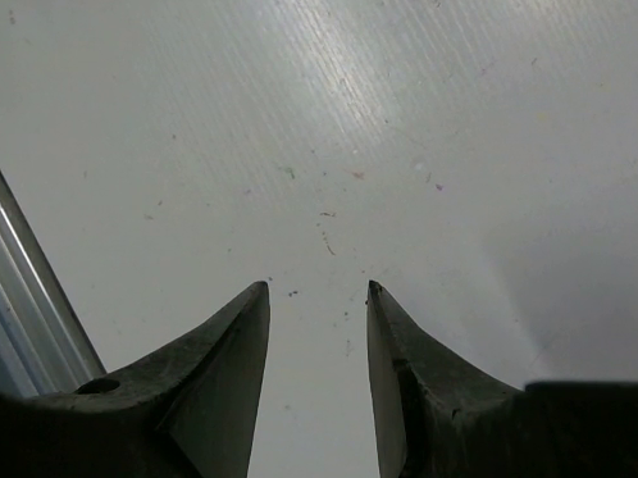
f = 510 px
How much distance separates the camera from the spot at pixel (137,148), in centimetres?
31.4 cm
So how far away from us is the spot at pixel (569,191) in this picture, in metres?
0.213 m
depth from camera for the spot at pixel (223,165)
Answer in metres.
0.289 m
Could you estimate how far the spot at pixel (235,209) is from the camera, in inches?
11.5 in
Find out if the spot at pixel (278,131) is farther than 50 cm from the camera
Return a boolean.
false
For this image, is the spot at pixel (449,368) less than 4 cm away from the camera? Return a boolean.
false
